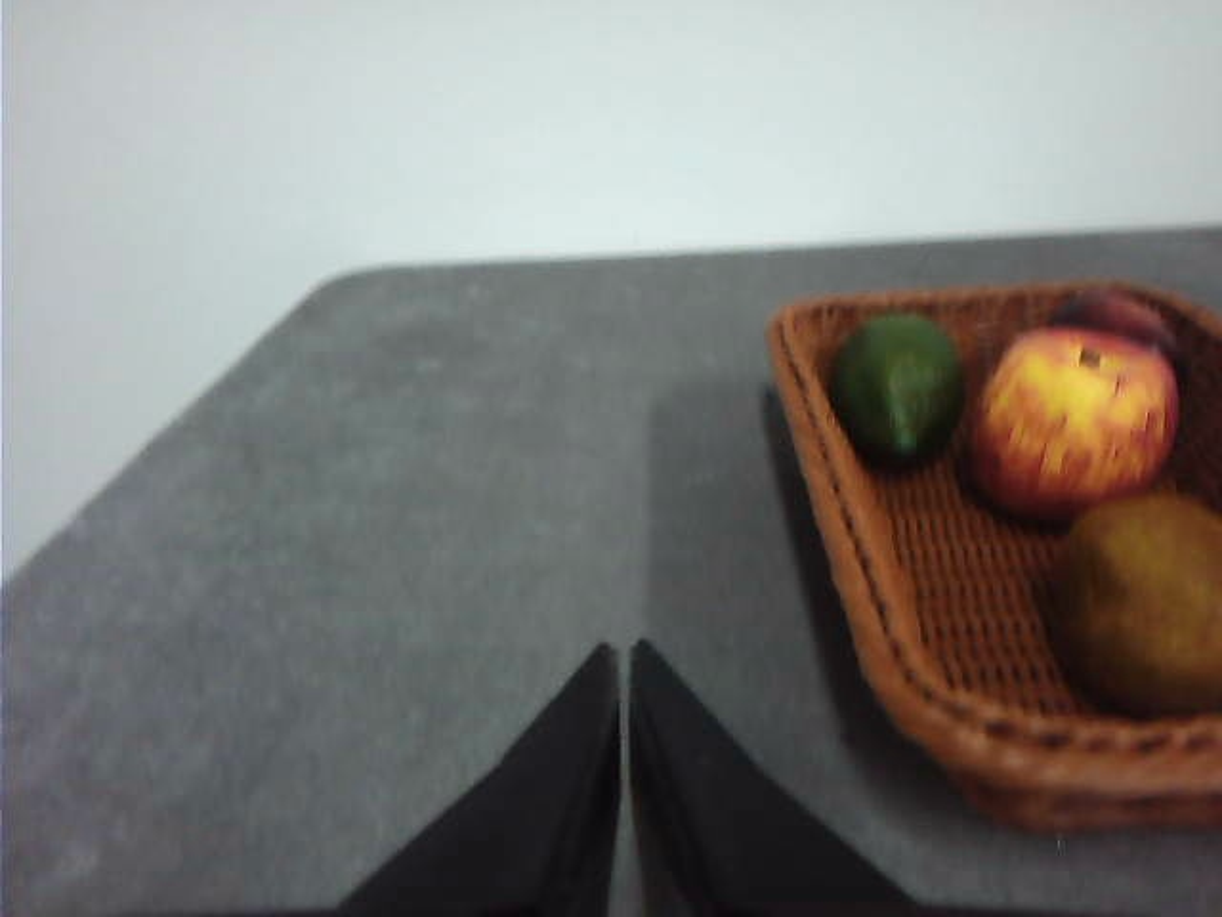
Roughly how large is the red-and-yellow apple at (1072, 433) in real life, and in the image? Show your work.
Real span: about 7.5 cm
Opposite edges: (1062, 519), (1085, 329)
Apparent span = sqrt((1085 - 1062)^2 + (519 - 329)^2) = 191 px
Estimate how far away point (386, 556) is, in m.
0.369
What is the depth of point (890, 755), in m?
0.265
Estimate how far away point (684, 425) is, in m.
0.455
